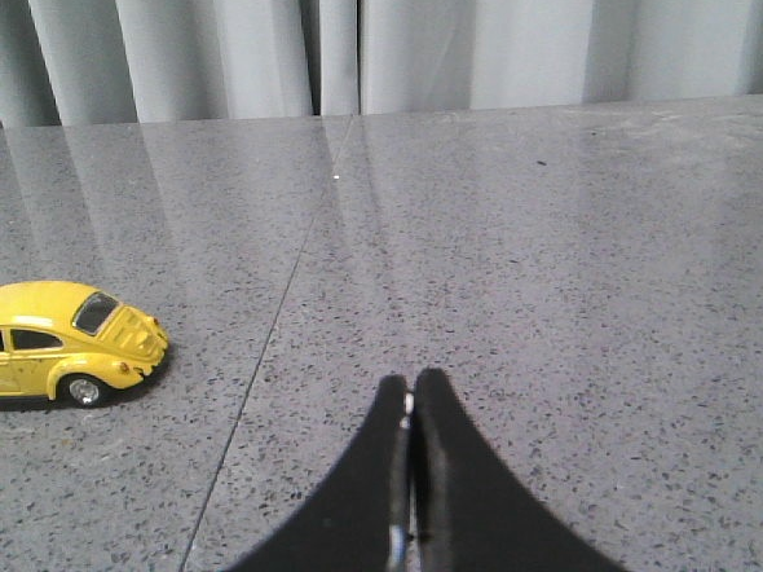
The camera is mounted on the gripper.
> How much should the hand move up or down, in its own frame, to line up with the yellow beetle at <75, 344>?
It's 5.2cm down.
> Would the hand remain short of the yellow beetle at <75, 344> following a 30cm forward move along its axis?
No
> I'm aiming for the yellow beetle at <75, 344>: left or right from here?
Left, judging by the image.
